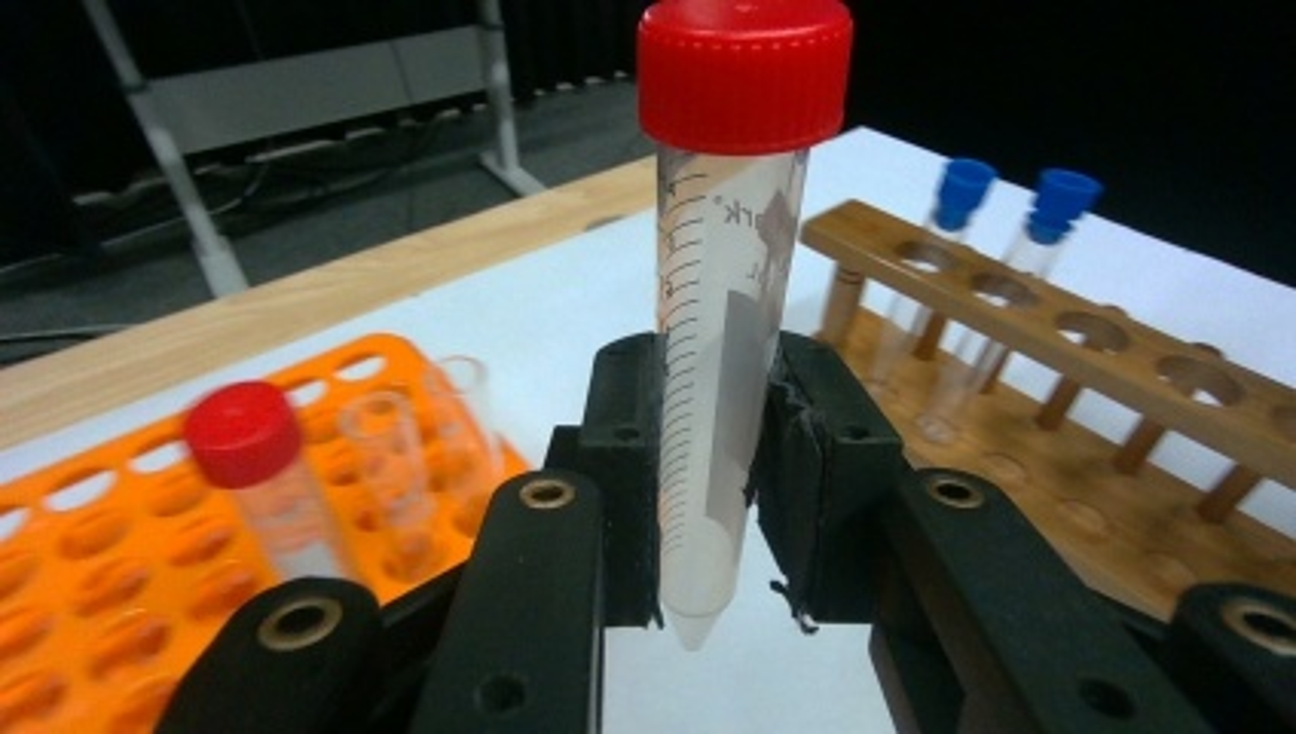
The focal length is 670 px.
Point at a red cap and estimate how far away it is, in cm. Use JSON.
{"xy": [744, 62], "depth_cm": 5.8}
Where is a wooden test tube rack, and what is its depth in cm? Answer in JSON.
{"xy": [1150, 533], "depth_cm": 23.8}
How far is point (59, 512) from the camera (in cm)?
19.6
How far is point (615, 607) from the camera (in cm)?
8.2
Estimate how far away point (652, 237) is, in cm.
41.8
